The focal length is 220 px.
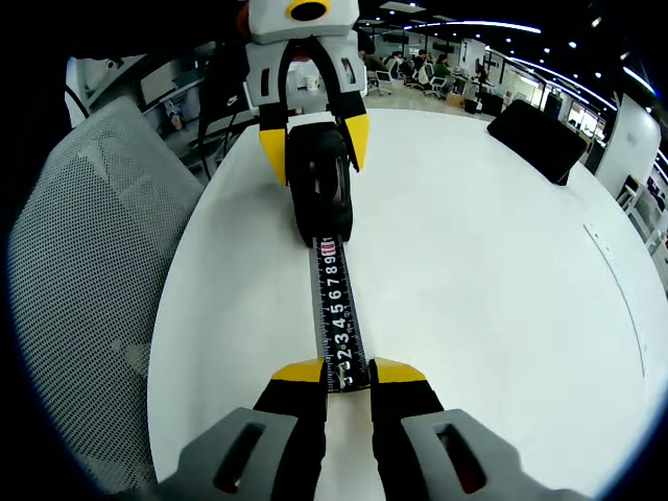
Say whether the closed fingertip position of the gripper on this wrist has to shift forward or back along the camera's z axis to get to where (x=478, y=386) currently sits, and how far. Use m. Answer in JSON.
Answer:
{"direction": "back", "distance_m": 0.018}

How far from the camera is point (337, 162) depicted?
0.141m

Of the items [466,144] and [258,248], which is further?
[466,144]

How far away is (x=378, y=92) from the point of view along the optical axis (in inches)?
135.30

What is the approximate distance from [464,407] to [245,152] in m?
0.427

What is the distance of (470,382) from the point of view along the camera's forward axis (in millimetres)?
110

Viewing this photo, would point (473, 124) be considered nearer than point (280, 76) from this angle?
No

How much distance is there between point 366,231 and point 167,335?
198 mm

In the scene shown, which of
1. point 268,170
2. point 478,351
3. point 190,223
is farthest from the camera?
point 268,170

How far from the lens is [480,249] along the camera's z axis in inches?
6.95

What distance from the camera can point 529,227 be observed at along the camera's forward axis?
0.196 metres

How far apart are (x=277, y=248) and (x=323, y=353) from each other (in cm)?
9.8

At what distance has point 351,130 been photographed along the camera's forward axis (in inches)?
6.19

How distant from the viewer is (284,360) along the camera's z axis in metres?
0.127

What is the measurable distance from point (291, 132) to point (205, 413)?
21.6cm

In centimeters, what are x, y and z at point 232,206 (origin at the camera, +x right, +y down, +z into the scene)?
(-12.8, -5.8, 22.9)

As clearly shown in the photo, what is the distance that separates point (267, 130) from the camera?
0.143 meters

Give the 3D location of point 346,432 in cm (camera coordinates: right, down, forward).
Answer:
(0.2, 10.2, 9.8)

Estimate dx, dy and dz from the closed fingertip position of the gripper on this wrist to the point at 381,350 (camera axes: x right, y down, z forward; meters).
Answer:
(0.020, -0.002, 0.005)

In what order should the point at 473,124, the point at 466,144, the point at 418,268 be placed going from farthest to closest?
1. the point at 473,124
2. the point at 466,144
3. the point at 418,268

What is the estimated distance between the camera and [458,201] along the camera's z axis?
22.0cm

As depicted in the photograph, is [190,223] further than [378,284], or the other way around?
[190,223]

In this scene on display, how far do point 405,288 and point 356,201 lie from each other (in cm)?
10.5

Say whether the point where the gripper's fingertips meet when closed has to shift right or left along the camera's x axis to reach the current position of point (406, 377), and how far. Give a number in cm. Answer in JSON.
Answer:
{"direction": "right", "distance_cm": 2.4}

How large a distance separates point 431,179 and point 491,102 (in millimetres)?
4904

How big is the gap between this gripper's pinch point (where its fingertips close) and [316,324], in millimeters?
32

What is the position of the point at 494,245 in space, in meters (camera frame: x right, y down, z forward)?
(0.147, -0.010, 0.179)
